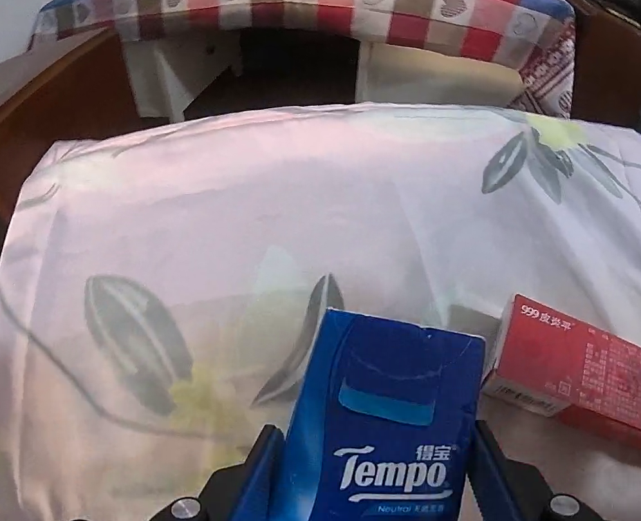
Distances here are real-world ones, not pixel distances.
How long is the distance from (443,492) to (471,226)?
0.150 metres

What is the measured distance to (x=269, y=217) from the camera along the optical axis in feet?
0.683

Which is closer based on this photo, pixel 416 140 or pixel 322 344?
pixel 322 344

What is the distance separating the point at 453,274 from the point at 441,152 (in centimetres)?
9.0

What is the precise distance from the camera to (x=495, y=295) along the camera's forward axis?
0.583 ft

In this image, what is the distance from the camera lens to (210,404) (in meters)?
0.148

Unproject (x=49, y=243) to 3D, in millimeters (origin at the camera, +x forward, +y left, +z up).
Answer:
(201, 165, 18)

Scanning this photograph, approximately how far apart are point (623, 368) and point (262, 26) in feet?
2.966

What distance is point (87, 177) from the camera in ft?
0.743

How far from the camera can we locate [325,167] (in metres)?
0.229

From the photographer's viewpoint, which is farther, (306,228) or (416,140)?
(416,140)

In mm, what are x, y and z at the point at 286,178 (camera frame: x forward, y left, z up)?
(225, 20, 47)

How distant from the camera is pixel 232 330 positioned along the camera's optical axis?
169 mm

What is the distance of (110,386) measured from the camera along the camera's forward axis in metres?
0.152

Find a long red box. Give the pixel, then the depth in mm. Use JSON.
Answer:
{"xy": [605, 384], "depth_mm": 123}

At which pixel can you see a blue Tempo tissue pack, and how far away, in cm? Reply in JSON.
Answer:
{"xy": [387, 429], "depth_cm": 10.0}

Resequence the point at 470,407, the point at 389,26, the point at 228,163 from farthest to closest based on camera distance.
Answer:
the point at 389,26, the point at 228,163, the point at 470,407

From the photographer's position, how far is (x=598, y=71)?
1.929 feet

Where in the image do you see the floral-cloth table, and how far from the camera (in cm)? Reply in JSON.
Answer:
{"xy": [251, 204], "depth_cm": 21.4}

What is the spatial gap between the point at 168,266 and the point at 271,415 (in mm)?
94
